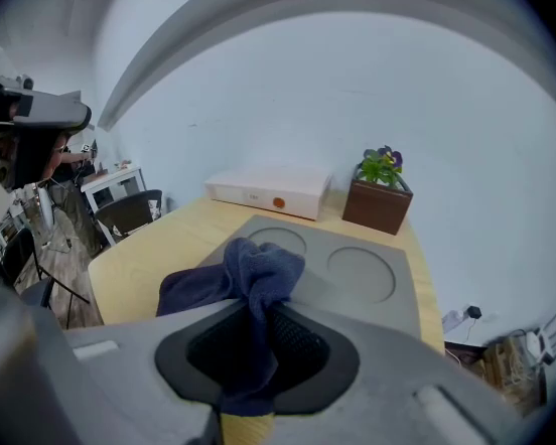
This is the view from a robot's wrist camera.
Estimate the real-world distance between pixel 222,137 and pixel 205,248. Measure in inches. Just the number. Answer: 21.7
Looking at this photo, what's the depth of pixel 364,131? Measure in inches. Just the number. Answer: 15.0
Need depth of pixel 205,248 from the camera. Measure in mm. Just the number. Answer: 257
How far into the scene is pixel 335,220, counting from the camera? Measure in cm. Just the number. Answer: 34.4
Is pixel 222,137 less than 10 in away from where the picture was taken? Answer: No
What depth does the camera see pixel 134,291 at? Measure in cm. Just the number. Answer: 16.2
